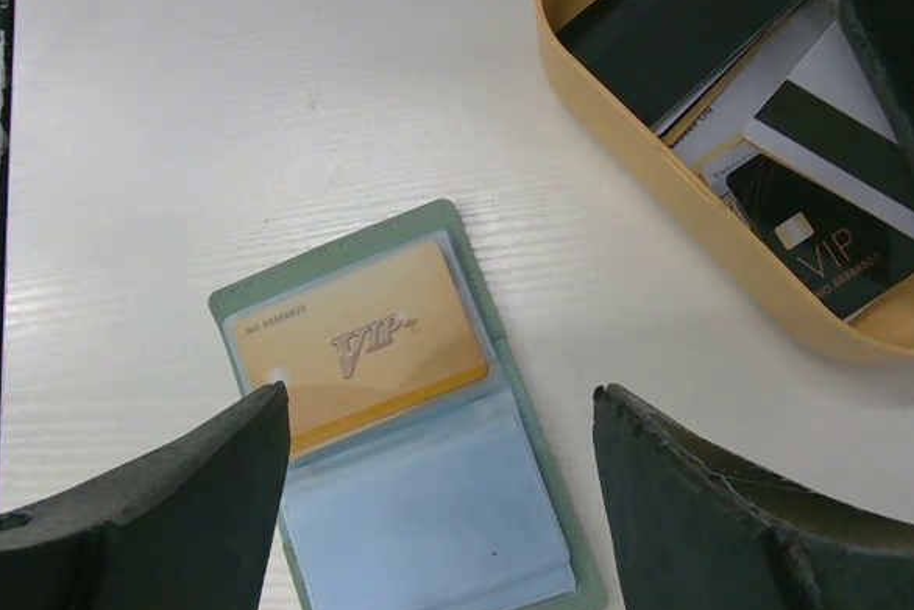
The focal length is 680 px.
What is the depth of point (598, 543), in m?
0.236
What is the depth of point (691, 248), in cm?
24.7
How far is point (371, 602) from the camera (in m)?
0.237
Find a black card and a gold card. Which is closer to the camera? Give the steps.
Black card: at (850, 256), depth ~ 21.7 cm
Gold card: at (368, 345), depth ~ 24.9 cm
Compare the depths: 21.7 < 24.9
Closer: black card
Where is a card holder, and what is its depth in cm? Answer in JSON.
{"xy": [437, 553], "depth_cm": 23.6}
